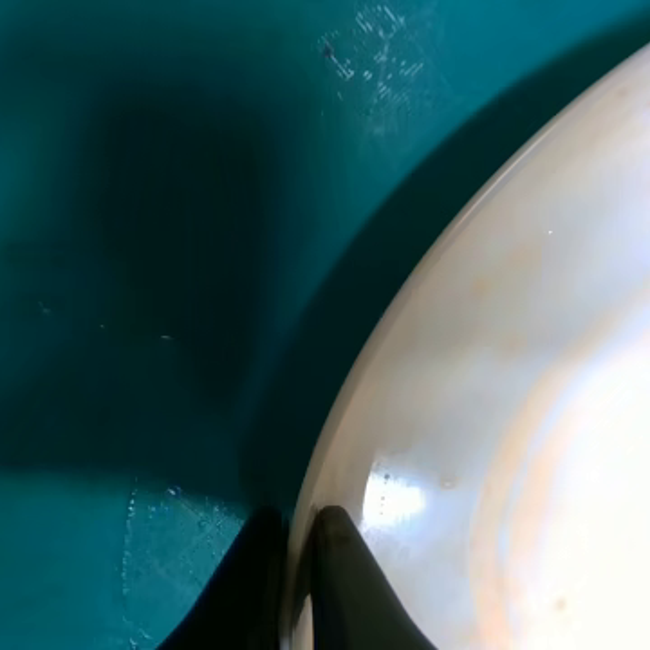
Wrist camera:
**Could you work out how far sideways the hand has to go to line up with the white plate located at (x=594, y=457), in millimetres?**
Just about 52 mm right.

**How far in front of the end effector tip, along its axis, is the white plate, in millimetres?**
Estimated 10 mm.

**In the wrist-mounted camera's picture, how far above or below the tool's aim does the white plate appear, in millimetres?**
8 mm up.

